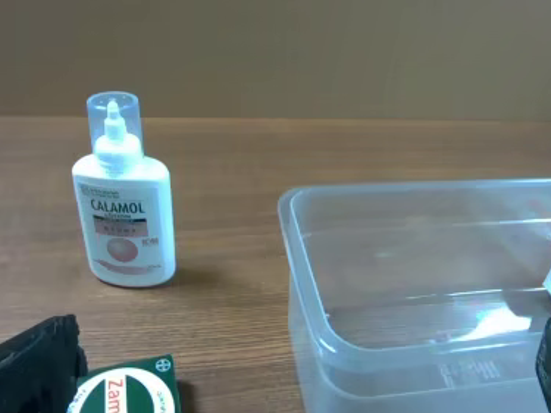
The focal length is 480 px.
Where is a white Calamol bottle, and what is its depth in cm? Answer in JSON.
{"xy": [121, 178], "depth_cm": 29.4}
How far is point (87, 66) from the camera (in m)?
0.563
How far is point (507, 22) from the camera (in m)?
0.626
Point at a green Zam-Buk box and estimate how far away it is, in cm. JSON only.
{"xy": [127, 403], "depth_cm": 23.6}
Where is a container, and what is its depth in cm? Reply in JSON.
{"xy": [420, 257], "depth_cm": 34.0}
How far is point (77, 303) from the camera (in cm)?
32.6
